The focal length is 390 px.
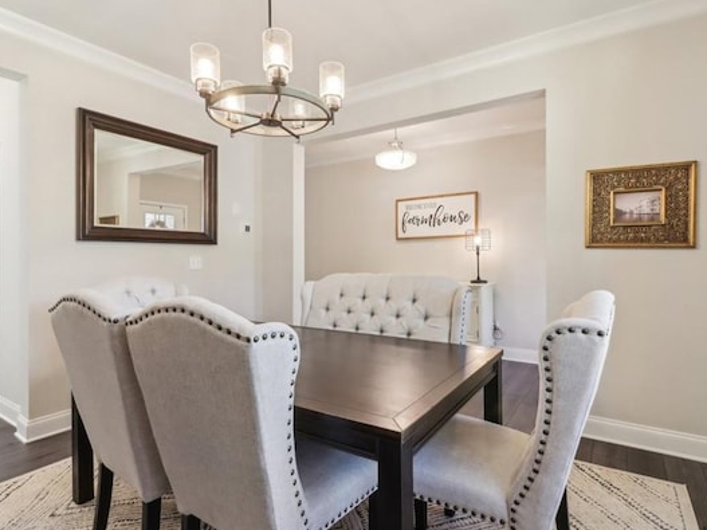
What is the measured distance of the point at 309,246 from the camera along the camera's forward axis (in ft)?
18.5

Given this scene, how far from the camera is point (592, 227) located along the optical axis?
2349 mm

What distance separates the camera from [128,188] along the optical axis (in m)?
2.90

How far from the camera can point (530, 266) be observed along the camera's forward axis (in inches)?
158

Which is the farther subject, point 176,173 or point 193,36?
point 176,173

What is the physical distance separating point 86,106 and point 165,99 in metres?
0.60

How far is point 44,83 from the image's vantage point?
8.15ft

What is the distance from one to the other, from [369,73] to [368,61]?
0.56 feet

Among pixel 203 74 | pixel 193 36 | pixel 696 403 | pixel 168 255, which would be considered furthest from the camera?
pixel 168 255

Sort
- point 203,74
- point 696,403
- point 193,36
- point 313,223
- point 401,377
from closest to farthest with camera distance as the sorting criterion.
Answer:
1. point 401,377
2. point 203,74
3. point 696,403
4. point 193,36
5. point 313,223

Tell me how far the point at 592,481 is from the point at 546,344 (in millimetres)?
1471

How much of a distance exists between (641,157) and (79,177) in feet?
11.4

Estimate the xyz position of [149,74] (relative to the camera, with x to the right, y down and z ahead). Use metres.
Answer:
(-1.52, -1.42, 2.96)

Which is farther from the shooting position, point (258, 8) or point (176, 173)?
point (176, 173)

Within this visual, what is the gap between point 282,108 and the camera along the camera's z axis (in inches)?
134

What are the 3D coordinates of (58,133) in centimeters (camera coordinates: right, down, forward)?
(-189, -84, 255)

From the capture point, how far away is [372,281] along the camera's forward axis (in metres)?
2.25

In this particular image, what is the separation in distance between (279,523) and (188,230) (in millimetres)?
2826

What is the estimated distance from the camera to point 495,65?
2.63 meters

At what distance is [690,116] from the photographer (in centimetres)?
211

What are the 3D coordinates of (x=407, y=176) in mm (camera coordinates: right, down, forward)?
(659, -1079, 4793)

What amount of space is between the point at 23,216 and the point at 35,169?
0.30 metres

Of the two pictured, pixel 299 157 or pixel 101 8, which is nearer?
pixel 101 8
